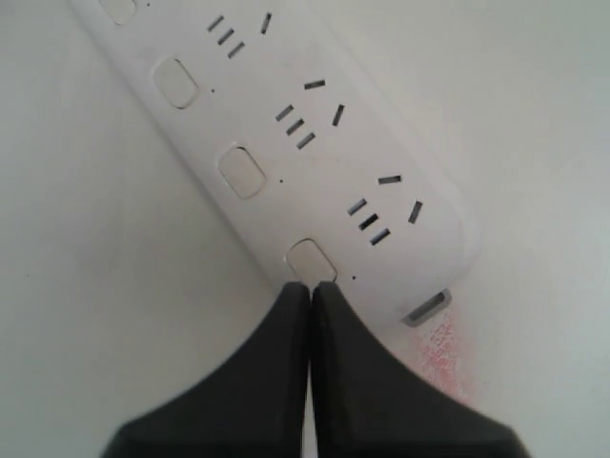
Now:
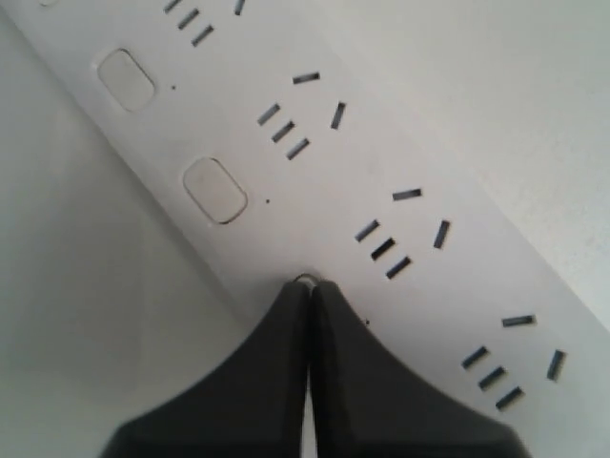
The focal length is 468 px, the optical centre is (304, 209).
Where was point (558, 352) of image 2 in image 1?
[418, 203]
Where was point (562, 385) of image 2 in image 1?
[420, 228]
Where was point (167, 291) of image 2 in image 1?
[153, 173]
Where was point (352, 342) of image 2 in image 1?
on the gripper
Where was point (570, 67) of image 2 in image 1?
out of view
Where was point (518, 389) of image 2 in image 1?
[387, 232]
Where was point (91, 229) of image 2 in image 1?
[100, 125]
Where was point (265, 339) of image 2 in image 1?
on the gripper
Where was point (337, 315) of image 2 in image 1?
on the gripper
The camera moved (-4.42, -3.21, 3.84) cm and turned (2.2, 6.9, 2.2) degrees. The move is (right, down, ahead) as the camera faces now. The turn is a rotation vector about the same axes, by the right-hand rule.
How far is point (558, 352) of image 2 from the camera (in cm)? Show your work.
Match in image 1: (418, 203)
Lens distortion: small
Corrected for the turn = (418, 203) rotated by (-2.2, -6.9, -2.2) degrees = (360, 218)
Shift in x = 360 − 558 = -198 px
Pixels from centre = 360 − 304 = 56 px
Depth = (focal length × move right − pixels from centre × move ahead) / shift = (468 × (-4.42) − 56 × 3.84) / (-198) = (-2068.56 − 215.04) / (-198) = -2283.6 / (-198) = 11.5 cm
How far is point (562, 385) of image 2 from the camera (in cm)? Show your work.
Match in image 1: (420, 228)
Lens distortion: small
Corrected for the turn = (420, 228) rotated by (-2.2, -6.9, -2.2) degrees = (363, 242)
Shift in x = 363 − 562 = -199 px
Pixels from centre = 363 − 304 = 59 px
Depth = (focal length × move right − pixels from centre × move ahead) / shift = (468 × (-4.42) − 59 × 3.84) / (-199) = (-2068.56 − 226.56) / (-199) = -2295.12 / (-199) = 11.5 cm
